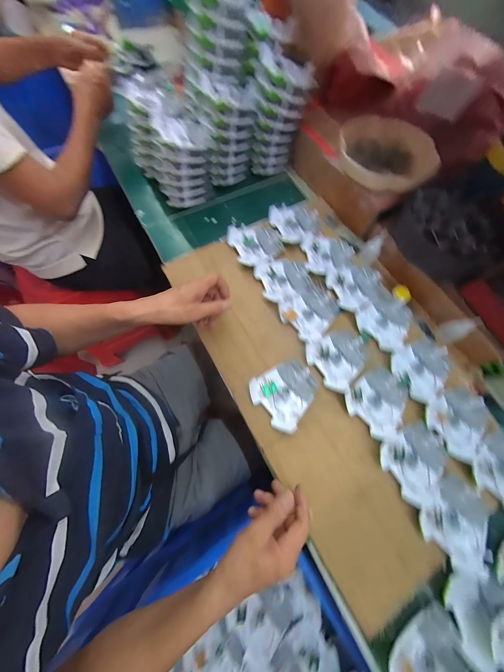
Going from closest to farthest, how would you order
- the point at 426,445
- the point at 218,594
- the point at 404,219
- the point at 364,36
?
1. the point at 218,594
2. the point at 426,445
3. the point at 404,219
4. the point at 364,36

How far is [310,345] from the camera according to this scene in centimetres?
42.3

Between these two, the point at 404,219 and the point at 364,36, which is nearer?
the point at 404,219

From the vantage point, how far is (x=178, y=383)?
1.800 feet

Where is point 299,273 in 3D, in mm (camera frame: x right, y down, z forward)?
(101, -134, 481)

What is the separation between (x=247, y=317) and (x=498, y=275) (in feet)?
1.501

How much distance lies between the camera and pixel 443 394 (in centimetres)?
40.6

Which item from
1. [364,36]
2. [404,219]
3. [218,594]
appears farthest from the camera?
[364,36]

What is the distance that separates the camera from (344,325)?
1.461ft

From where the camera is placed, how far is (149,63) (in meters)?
0.717

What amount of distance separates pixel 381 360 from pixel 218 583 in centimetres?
40.4

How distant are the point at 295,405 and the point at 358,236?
42.0cm

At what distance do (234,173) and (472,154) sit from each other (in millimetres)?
508

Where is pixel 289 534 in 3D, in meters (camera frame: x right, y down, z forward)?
(0.047, 0.251, 0.287)

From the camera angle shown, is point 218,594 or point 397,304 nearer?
point 218,594

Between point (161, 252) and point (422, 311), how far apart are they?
584mm

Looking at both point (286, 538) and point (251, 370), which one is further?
point (251, 370)

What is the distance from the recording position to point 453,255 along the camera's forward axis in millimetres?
466

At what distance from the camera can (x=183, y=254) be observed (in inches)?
19.93

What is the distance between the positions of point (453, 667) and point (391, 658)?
89 mm

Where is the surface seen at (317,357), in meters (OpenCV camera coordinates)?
(0.121, 0.039, 0.417)

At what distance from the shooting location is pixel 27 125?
1.985ft

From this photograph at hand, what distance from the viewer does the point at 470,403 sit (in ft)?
1.314
